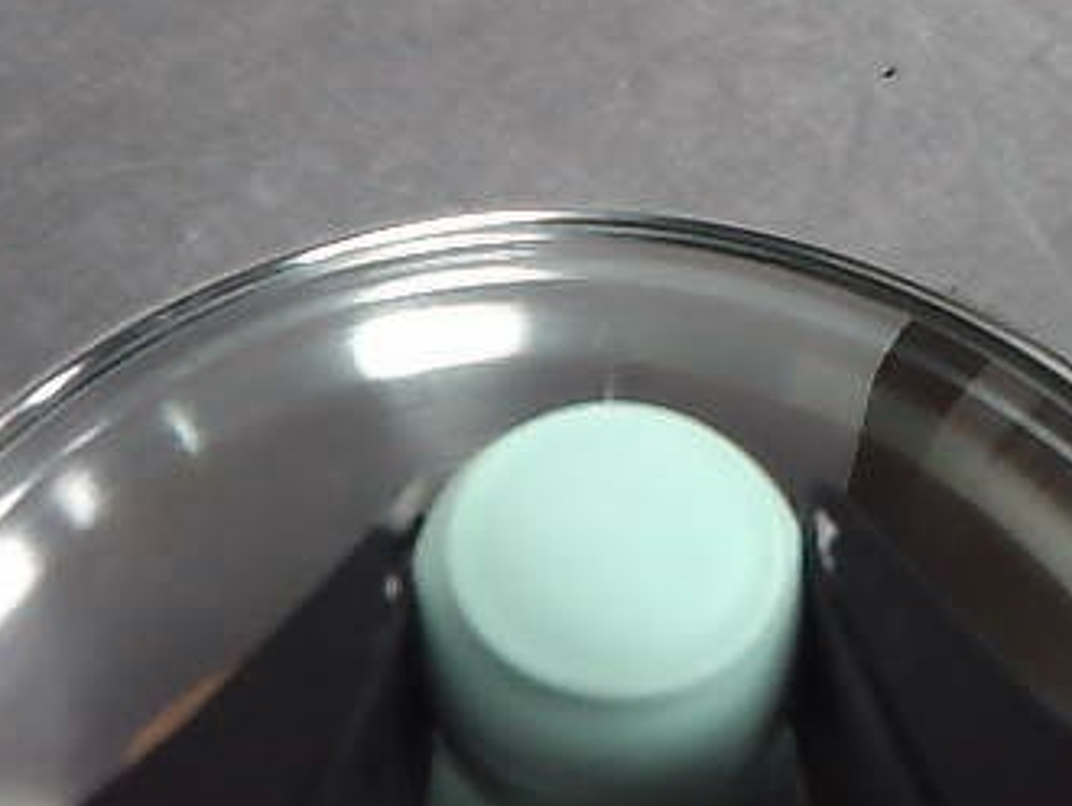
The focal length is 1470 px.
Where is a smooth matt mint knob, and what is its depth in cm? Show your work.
Pixel: (605, 563)
Edge pixels: (420, 607), (797, 607)
Size in pixels = 797 - 420 = 377 px
Actual size ≈ 2.6 cm
Depth = focal length * actual size / size in pixels = 1470 * 2.6 / 377 = 10.1 cm
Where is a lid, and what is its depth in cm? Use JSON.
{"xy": [102, 550], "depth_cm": 16.0}
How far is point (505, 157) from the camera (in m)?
0.41
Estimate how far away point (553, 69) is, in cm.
44.3
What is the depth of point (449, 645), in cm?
9.7
